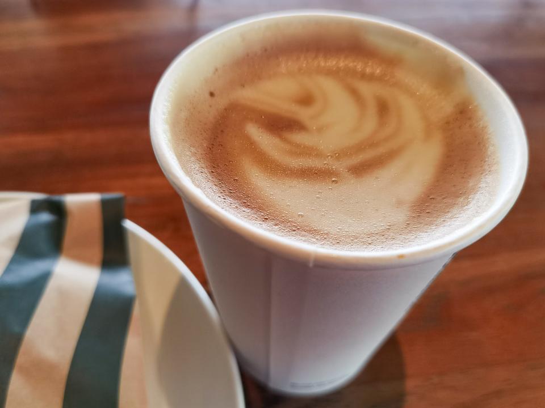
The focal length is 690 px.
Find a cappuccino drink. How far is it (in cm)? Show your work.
Position in the image: (331, 181)
Endpoints: (266, 385), (380, 19)
Size in the image = √((380 − 266)² + (385 − 19)²) = 383 px
True size ≈ 11.1 cm
Distance from the camera = focal length × true size / size in the image = 690 × 11.1 / 383 = 20.0 cm
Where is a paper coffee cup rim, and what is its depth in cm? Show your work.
Position in the image: (334, 253)
Endpoints: (152, 137), (515, 199)
Size in the image = √((515 − 152)² + (199 − 137)²) = 368 px
True size ≈ 8.8 cm
Distance from the camera = focal length × true size / size in the image = 690 × 8.8 / 368 = 16.5 cm
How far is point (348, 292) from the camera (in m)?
0.171
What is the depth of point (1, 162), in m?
0.273
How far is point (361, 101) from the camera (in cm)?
22.6
